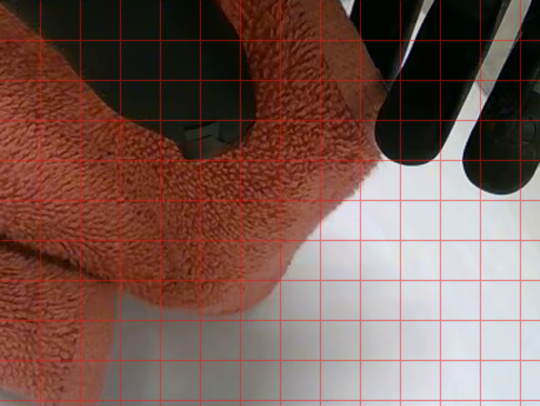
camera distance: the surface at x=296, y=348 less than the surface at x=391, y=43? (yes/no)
no
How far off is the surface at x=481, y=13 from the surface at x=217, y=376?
About 5.8 in.
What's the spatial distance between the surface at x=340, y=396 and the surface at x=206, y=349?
roughly 2.4 in
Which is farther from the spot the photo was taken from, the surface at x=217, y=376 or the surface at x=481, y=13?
My answer is the surface at x=217, y=376.
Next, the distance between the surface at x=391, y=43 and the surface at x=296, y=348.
5.4 in
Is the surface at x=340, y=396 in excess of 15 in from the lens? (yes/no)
no
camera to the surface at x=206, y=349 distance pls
Looks like 8.2 in.
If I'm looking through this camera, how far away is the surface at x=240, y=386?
Maybe 8.0 in.
